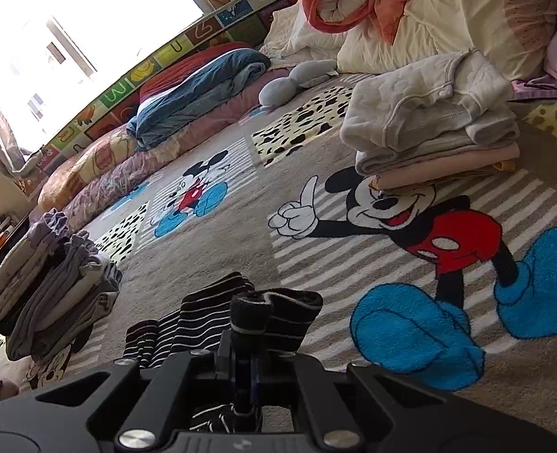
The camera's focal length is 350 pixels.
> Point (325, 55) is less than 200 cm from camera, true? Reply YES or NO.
YES
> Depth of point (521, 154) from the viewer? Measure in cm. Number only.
31.3
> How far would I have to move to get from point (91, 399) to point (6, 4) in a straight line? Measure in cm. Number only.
220.6
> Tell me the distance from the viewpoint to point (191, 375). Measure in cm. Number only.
8.4
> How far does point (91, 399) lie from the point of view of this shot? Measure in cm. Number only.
6.1
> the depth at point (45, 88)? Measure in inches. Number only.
56.8
